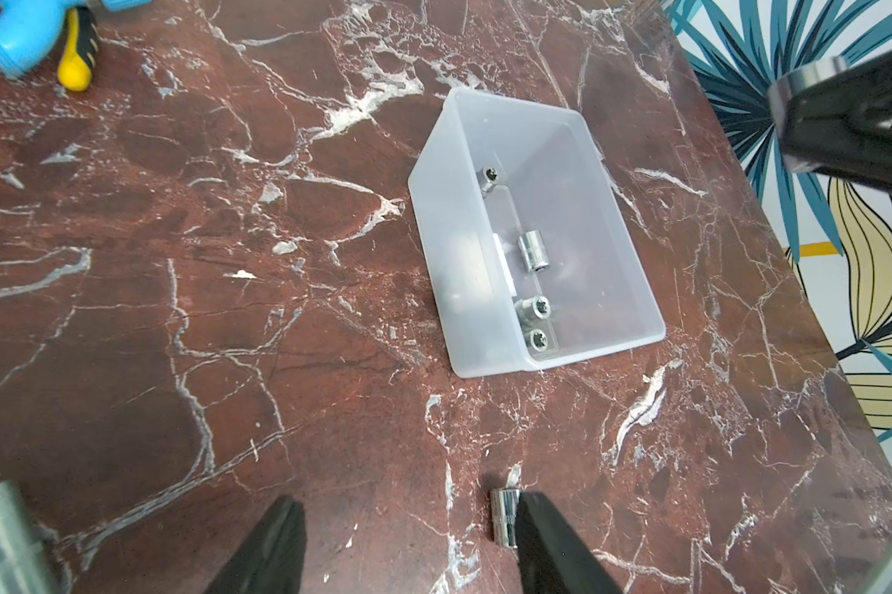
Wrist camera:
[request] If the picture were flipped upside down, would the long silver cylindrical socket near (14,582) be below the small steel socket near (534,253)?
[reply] No.
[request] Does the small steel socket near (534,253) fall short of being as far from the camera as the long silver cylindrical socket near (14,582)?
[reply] No.
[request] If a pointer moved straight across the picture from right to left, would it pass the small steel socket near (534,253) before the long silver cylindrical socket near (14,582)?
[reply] Yes.
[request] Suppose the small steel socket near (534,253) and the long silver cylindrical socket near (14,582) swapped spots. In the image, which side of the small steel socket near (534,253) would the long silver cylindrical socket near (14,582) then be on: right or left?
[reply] Right.
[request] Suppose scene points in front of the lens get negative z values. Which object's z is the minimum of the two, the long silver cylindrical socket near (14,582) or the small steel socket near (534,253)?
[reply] The small steel socket.
